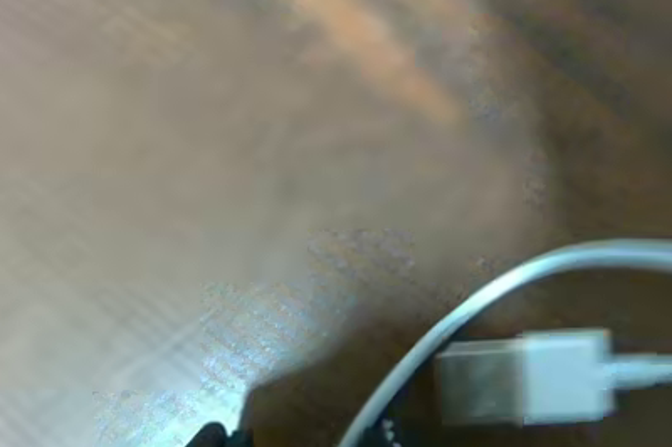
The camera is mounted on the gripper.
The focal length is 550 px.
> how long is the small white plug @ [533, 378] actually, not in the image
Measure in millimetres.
28 mm.
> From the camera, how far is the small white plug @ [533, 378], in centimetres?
9.3 cm.
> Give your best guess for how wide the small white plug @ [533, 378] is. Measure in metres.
0.015 m.
